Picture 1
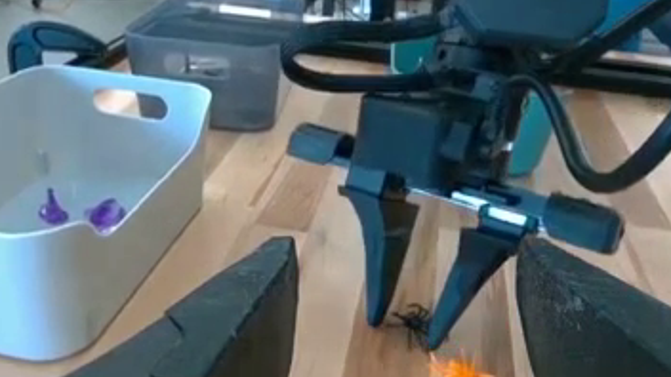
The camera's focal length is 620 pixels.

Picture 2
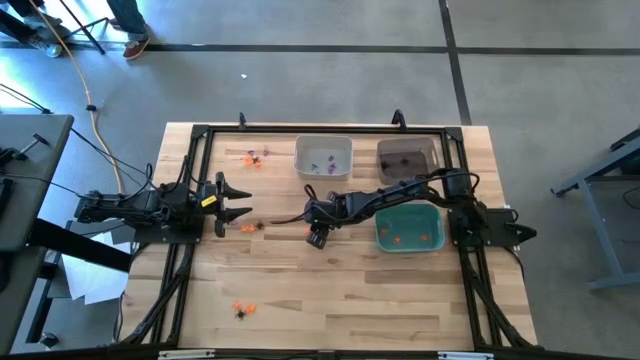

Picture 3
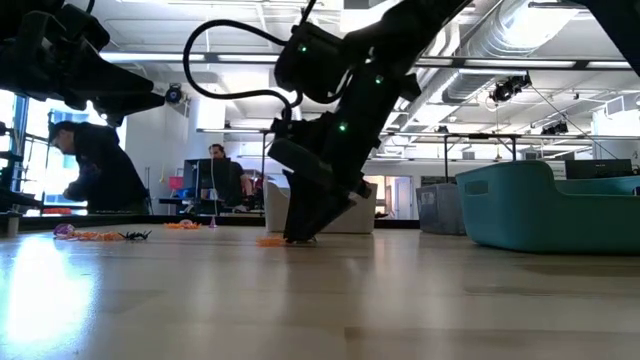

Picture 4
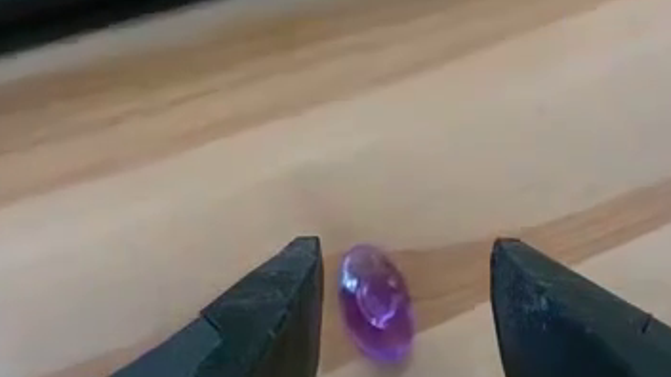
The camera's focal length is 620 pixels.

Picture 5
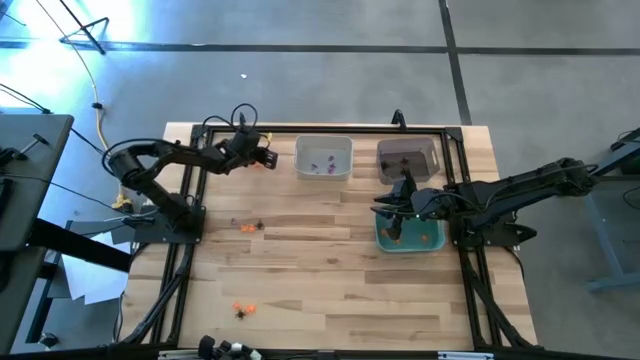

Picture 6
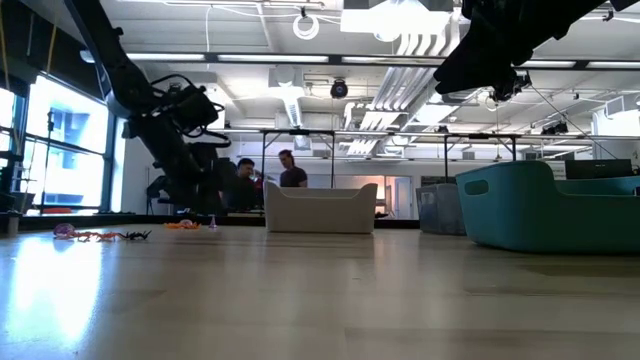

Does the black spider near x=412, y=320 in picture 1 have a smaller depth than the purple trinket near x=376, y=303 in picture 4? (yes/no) no
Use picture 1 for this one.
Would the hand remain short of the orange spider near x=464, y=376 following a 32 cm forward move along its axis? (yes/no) no
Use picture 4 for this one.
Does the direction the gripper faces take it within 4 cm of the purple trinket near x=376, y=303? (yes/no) yes
